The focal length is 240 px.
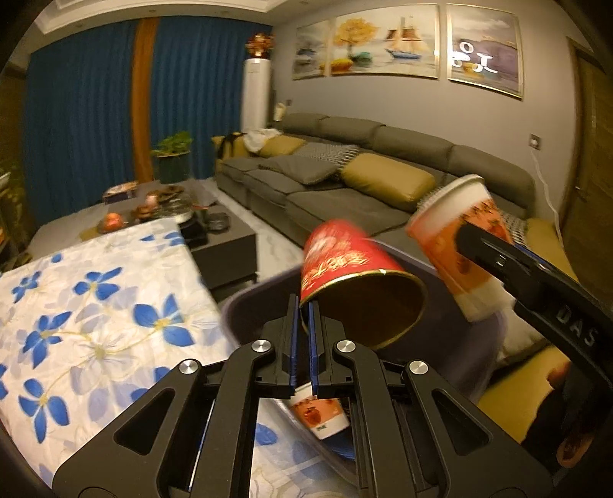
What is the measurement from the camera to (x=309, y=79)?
7.398 feet

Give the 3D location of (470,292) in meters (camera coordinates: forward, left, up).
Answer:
(0.113, -0.100, -0.029)

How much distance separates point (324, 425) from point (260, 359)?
25.3 centimetres

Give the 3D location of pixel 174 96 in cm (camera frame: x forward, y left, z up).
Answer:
(221.0, 165.4, 189.4)

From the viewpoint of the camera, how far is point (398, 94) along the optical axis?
5.147ft

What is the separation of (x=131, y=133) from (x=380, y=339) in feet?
10.677

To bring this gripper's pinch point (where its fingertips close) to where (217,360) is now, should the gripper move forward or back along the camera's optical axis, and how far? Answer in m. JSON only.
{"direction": "forward", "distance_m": 0.071}

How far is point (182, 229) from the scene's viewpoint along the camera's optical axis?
0.770 meters

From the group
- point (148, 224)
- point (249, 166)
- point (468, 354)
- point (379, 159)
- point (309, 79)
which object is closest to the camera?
point (468, 354)

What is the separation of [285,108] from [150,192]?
7.583 ft

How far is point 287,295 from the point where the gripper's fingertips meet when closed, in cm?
13.7

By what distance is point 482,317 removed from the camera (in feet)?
0.354

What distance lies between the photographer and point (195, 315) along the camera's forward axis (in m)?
0.248

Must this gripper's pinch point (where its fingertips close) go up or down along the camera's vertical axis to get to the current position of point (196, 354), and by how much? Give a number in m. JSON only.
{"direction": "down", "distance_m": 0.078}

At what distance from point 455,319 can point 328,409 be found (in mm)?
197

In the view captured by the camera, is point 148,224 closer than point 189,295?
No

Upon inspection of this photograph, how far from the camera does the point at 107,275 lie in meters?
0.275

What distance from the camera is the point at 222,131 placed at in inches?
112.80

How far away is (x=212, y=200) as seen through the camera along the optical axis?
1.210 metres

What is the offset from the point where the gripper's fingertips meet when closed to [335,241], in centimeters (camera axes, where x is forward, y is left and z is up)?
(1.3, -2.0, 3.7)

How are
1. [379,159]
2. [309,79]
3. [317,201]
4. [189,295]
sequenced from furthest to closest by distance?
1. [309,79]
2. [379,159]
3. [317,201]
4. [189,295]

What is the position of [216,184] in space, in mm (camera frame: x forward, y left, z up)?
(2720, 1092, 742)

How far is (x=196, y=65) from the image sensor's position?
214.3cm

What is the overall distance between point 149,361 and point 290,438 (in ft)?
0.517

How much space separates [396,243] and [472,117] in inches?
48.87

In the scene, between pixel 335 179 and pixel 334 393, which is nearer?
pixel 334 393

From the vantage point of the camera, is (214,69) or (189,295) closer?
(189,295)
